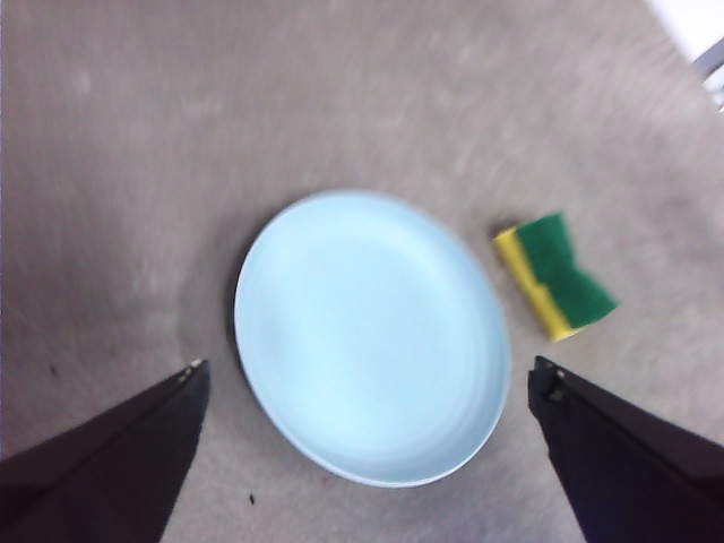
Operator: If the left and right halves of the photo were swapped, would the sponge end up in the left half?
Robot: yes
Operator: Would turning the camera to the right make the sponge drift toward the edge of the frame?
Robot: no
